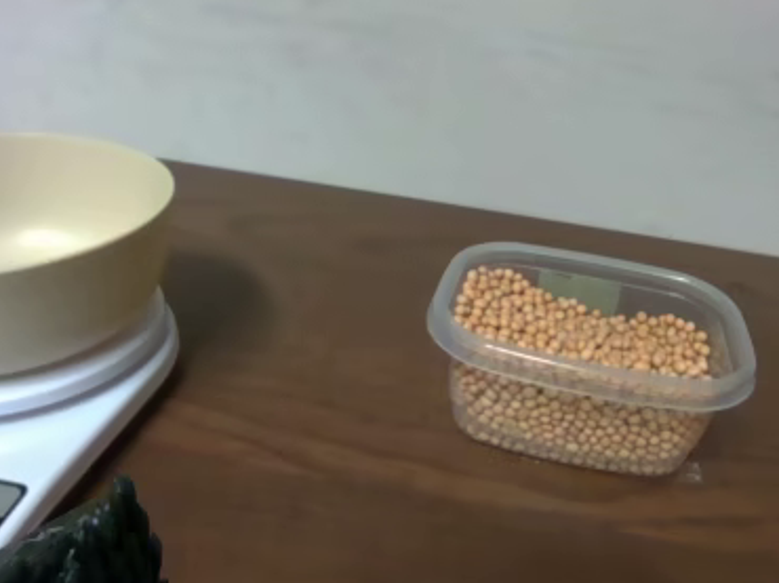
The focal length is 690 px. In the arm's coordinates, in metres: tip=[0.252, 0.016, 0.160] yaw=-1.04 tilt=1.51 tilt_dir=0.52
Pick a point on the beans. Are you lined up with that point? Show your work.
Beans: at (580, 327)
Going straight down, the gripper lands: below the picture
Offset right in the picture ≈ 0.064 m
Offset up in the picture ≈ 0.250 m
Picture right, in the arm's axes = (cos(yaw), sin(yaw)) = (cos(-1.04), sin(-1.04)) = (0.506, -0.862)
Picture up, in the arm's axes = (-sin(yaw), cos(yaw)) = (0.862, 0.506)
Move = offset right × picture right + offset up × picture up = 0.064 × (0.506, -0.862) + 0.250 × (0.862, 0.506) = (0.248, 0.071) m
Target = tip + move = (0.252, 0.016) + (0.248, 0.071) = (0.500, 0.087) m
Distance to move = √(0.248² + 0.071²) = 0.258 m
Lined up (within 0.02 m)? 0.258 ≥ 0.02, so no
